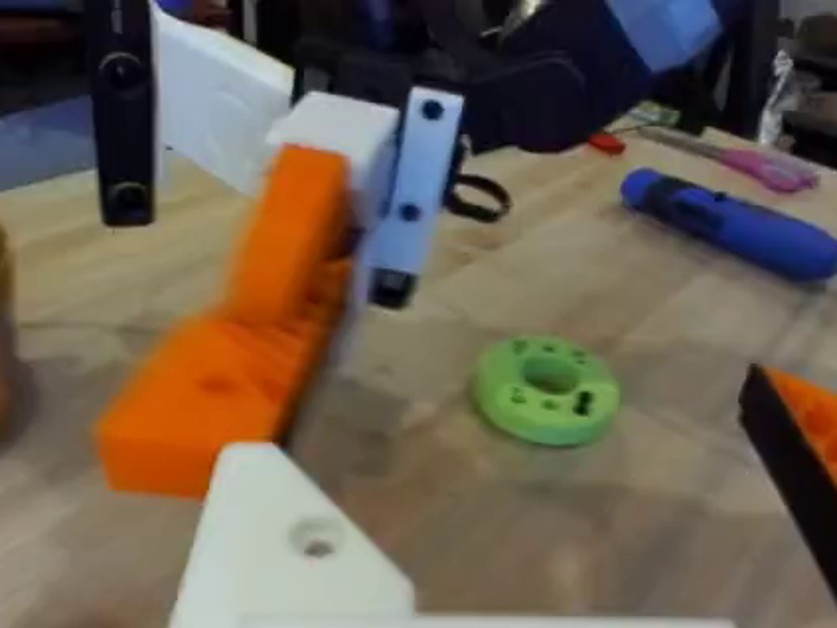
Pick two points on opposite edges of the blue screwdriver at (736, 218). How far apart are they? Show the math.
Physical size ≈ 4.9 cm
Edges: (724, 252), (744, 198)
Size in the image = √((744 − 724)² + (252 − 198)²) = 58 px
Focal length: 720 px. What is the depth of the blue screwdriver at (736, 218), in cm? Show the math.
Distance from the camera = focal length × physical size / size in the image = 720 × 4.9 / 58 = 60.8 cm
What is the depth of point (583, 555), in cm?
36.1
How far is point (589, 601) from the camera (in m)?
0.34
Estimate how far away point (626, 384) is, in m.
0.48
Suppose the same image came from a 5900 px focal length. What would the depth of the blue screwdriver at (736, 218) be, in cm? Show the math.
Distance from the camera = focal length × physical size / size in the image = 5900 × 4.9 / 58 = 498.4 cm
